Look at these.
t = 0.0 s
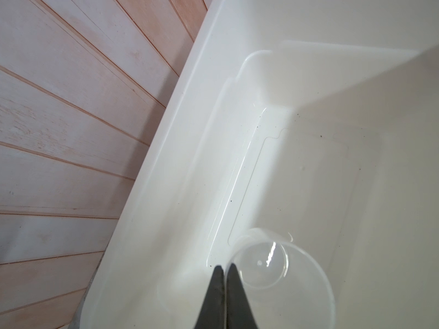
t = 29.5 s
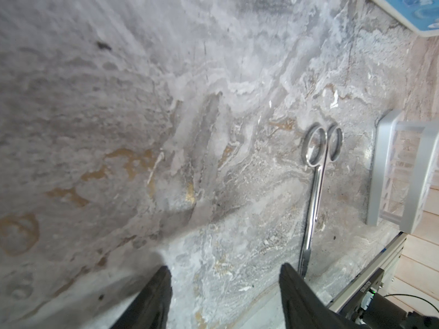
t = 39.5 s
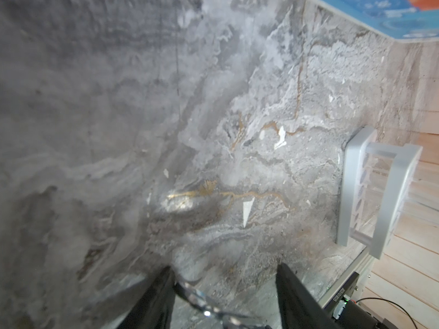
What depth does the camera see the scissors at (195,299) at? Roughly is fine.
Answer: The depth is 111 mm.
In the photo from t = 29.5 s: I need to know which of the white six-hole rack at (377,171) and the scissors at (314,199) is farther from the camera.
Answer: The white six-hole rack is further away.
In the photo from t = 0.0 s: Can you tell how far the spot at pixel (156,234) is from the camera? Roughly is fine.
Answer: It's about 176 mm away.
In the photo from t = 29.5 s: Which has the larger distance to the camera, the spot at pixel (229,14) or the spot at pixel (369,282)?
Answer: The spot at pixel (369,282) is farther.
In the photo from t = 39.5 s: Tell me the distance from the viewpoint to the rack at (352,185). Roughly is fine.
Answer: The rack at (352,185) sits about 200 mm away.
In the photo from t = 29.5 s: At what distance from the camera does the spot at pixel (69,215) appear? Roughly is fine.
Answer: It's about 71 mm away.
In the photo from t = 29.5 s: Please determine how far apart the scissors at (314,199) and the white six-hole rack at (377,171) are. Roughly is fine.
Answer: Close to 134 mm.
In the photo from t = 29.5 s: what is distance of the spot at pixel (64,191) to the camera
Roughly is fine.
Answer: Roughly 68 mm from the viewpoint.
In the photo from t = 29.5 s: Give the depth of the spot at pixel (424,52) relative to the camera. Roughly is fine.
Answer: 240 mm.
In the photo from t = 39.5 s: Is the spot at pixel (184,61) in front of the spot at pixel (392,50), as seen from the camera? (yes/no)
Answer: Yes
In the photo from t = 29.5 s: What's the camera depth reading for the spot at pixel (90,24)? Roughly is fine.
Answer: Close to 63 mm.
